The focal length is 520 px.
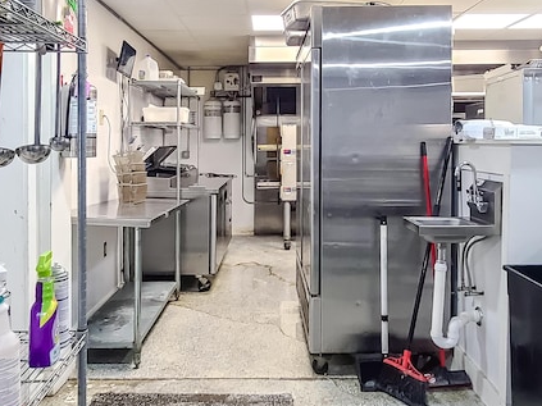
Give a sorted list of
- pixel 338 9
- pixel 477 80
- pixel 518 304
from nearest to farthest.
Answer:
1. pixel 518 304
2. pixel 338 9
3. pixel 477 80

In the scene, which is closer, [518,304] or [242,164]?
[518,304]

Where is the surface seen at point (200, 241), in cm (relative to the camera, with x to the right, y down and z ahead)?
(-69, 38, 514)

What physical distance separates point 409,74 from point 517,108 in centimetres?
188

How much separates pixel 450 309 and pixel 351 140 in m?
1.21

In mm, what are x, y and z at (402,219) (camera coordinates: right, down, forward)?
(794, 100, 3120)

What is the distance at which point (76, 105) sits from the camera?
6.31ft

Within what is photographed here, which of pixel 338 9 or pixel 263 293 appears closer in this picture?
pixel 338 9

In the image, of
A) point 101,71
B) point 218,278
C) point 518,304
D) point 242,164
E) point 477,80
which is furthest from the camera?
point 242,164

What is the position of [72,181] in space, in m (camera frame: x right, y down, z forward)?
(-1.30, -0.14, 3.44)

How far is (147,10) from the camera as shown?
5.01 metres

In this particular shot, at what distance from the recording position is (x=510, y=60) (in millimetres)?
6512

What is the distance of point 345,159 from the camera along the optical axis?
123 inches

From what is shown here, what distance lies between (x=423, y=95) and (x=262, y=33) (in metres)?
3.47

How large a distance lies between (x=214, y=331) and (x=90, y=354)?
92 centimetres

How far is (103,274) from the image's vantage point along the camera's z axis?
181 inches

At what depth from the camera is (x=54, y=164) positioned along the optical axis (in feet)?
9.52

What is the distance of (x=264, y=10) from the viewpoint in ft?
16.8

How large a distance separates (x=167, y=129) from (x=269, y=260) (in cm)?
209

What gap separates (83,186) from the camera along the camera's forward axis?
1740mm

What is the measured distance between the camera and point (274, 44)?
6.32 m

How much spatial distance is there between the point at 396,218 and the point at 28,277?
82.3 inches

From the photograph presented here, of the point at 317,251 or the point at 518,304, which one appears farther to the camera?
the point at 317,251
